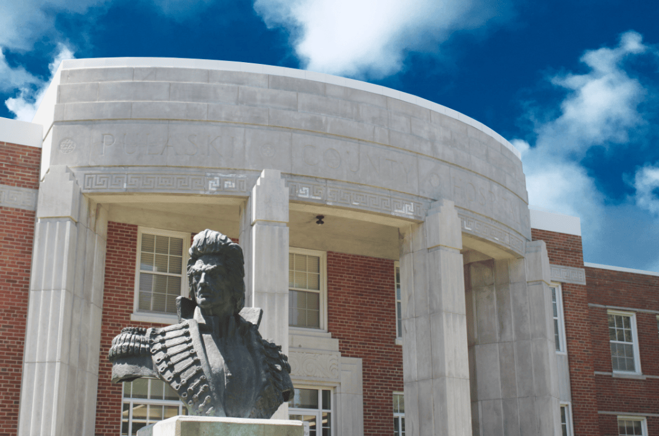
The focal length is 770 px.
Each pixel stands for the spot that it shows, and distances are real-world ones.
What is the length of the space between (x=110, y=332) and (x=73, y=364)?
2945 millimetres

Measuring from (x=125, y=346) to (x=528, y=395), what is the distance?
44.9 feet

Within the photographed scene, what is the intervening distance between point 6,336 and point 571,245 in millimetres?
14183

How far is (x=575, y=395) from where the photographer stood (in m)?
19.9

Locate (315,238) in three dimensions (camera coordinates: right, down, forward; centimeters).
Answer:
(-32, 49, 1797)

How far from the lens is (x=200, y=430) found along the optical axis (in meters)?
4.47

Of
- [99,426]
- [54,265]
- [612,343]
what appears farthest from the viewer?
[612,343]

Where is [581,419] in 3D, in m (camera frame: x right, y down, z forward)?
(6.46, 5.16, 19.80)

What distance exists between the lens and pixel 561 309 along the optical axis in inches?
802

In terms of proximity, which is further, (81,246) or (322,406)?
(322,406)

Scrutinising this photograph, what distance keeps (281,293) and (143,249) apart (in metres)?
5.02

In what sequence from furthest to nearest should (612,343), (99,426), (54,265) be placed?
1. (612,343)
2. (99,426)
3. (54,265)

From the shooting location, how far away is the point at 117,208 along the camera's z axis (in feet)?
51.4

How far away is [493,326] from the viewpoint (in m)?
18.0

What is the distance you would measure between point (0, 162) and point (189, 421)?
1166 centimetres

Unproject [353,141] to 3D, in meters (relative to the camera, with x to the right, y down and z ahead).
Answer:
(0.46, -1.48, 15.02)

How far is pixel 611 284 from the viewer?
22792 millimetres

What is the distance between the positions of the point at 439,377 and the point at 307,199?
4222 mm

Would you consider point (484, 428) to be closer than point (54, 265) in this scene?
No

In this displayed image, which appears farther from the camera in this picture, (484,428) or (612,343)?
(612,343)

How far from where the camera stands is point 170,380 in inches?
194

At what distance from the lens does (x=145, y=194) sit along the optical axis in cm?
1376

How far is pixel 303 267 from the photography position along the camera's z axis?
18.9 meters
